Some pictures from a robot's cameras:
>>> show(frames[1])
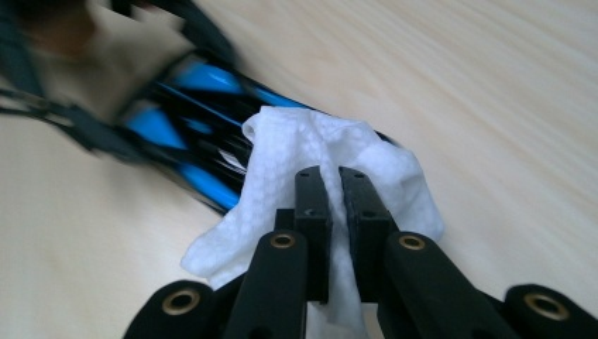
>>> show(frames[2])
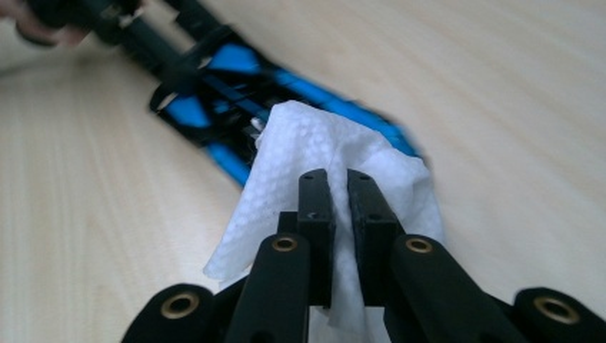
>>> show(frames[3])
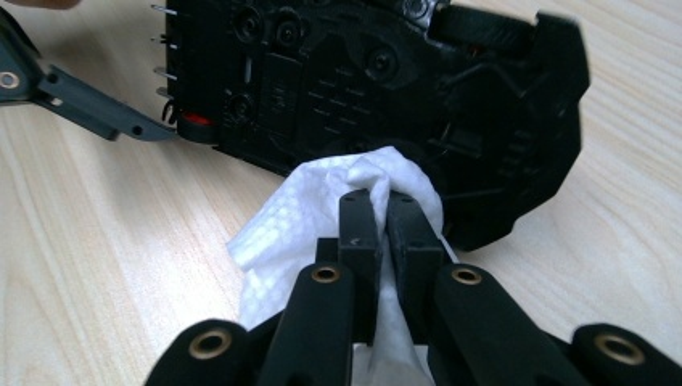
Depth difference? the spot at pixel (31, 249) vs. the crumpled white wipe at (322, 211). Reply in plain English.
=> Roughly 4.9 cm.
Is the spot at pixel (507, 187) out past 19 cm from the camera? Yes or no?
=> No
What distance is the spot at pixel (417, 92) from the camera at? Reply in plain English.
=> 10.2 cm from the camera.
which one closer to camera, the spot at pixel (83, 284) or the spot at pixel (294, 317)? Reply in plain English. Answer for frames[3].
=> It's the spot at pixel (294, 317).
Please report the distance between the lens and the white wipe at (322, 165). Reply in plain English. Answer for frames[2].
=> I'd estimate 9.7 cm.
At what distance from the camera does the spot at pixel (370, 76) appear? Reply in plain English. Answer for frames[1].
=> It's roughly 18.4 cm from the lens.
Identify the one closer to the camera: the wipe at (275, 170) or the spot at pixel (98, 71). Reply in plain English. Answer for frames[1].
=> The wipe at (275, 170) is closer to the camera.
